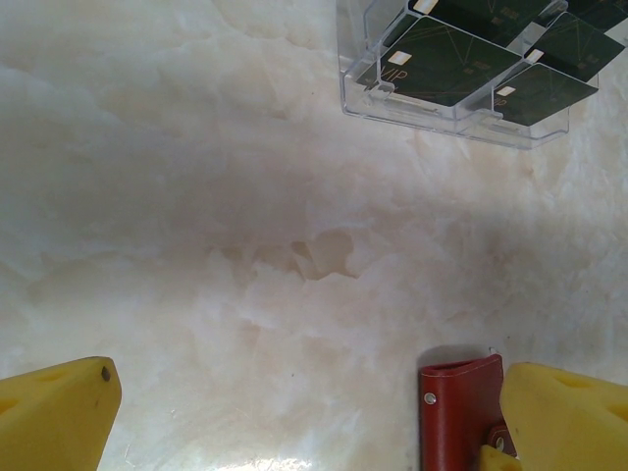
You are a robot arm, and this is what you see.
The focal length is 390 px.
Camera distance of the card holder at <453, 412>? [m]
Approximately 0.223 m
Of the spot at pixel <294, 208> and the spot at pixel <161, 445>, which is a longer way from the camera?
The spot at pixel <294, 208>
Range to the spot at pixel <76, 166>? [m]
Approximately 0.151 m
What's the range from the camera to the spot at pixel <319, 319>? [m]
Approximately 0.203 m
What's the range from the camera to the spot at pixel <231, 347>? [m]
Approximately 0.177 m
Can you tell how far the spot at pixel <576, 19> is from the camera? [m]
Approximately 0.229 m
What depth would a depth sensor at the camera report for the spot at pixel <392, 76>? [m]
Approximately 0.223 m
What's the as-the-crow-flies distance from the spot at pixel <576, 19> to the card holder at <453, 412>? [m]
Approximately 0.245 m
